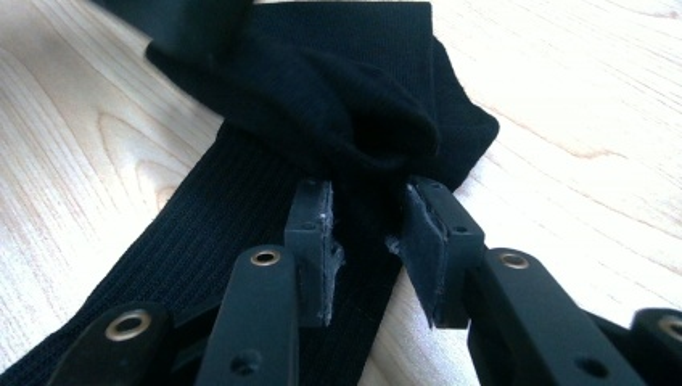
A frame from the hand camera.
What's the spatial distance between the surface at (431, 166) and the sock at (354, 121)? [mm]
29
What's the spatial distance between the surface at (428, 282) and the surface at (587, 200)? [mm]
80
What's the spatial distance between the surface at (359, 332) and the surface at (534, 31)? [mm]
155
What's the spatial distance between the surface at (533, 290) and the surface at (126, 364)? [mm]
65
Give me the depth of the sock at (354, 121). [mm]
93
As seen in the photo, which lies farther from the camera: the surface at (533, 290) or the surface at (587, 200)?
surface at (587, 200)
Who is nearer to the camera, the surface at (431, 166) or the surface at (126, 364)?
surface at (126, 364)
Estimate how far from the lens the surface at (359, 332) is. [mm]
90
